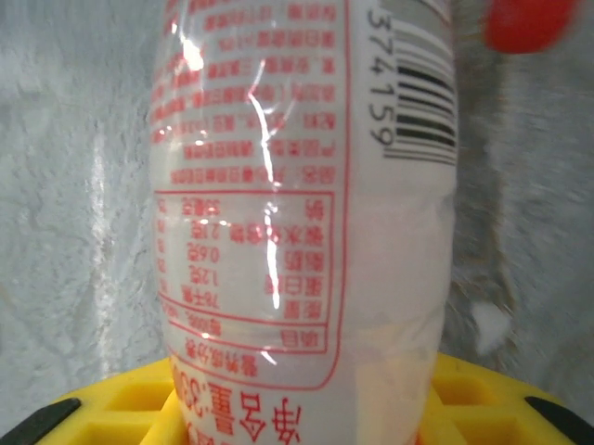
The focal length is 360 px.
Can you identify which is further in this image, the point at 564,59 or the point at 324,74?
the point at 564,59

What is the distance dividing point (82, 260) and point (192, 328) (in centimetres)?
12.0

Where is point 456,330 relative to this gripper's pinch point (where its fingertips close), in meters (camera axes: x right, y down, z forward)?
(0.067, 0.011, 0.063)

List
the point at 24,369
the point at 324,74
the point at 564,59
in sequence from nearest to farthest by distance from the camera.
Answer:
the point at 324,74 → the point at 24,369 → the point at 564,59

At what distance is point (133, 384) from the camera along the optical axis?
7.0cm

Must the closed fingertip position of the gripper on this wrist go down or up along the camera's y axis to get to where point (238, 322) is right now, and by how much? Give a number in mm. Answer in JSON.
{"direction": "up", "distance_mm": 21}

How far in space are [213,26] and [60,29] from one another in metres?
0.15

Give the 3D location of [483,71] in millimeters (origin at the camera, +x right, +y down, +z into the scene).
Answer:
(87, -71, 169)

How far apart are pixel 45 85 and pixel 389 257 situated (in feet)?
0.57

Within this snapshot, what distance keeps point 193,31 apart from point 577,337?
19.2cm

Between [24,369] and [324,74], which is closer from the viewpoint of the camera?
[324,74]

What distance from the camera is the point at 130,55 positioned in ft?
0.52

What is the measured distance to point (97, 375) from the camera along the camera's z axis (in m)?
0.14

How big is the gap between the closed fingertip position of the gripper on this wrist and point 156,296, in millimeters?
83

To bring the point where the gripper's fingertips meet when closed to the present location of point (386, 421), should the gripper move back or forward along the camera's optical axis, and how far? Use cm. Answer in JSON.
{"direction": "back", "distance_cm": 4.1}

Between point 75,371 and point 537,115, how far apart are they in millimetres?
232

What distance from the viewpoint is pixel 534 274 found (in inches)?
6.33

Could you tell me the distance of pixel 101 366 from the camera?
0.478 feet

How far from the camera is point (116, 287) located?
14.9cm

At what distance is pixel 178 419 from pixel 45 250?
0.415ft

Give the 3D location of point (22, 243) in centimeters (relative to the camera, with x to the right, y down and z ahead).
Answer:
(-11.4, 0.8, 14.9)

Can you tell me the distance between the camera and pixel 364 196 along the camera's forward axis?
0.05 meters

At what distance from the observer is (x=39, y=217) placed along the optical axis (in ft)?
0.49

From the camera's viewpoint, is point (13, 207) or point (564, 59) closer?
point (13, 207)

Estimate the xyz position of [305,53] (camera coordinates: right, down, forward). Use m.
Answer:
(0.001, -0.024, 0.051)

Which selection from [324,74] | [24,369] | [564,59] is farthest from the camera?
[564,59]

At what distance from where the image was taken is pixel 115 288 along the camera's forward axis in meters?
0.15
